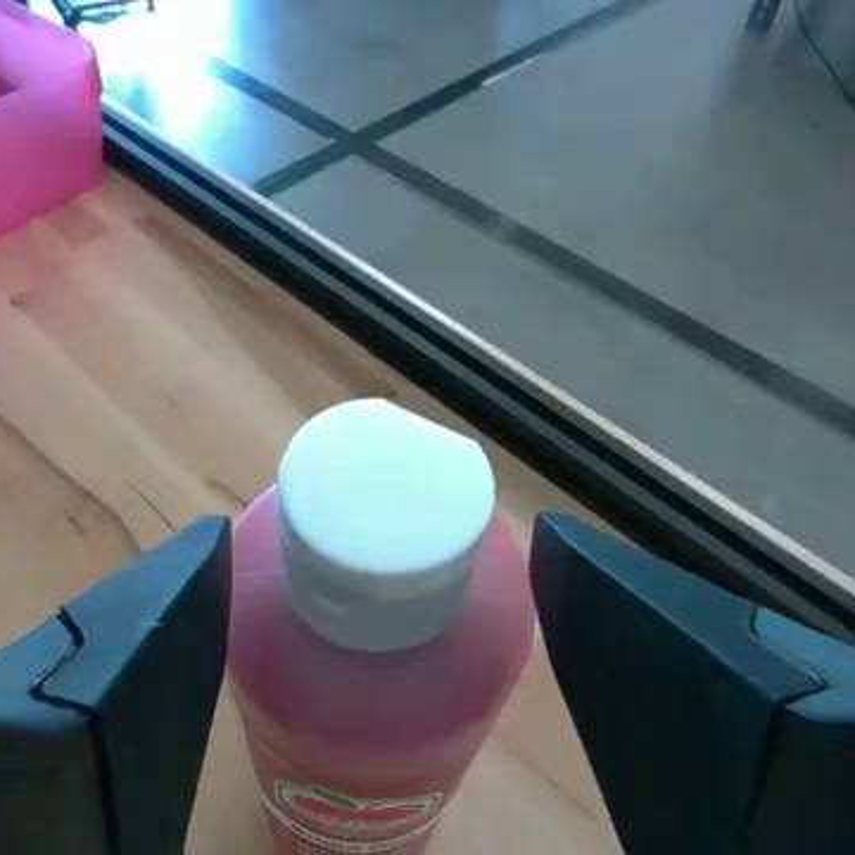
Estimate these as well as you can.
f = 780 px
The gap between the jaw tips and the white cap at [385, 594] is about 1.6 cm.
